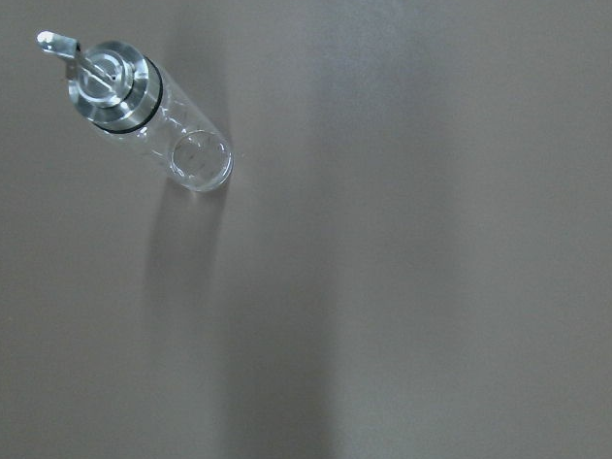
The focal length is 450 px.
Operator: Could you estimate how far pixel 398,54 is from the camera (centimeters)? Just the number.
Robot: 42.0
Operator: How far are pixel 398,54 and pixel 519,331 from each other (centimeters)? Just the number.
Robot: 27.1
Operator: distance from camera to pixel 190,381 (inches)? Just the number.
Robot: 15.9
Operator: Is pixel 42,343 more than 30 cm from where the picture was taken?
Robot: yes
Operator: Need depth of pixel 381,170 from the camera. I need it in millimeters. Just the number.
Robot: 410
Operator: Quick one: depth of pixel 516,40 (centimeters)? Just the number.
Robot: 41.1
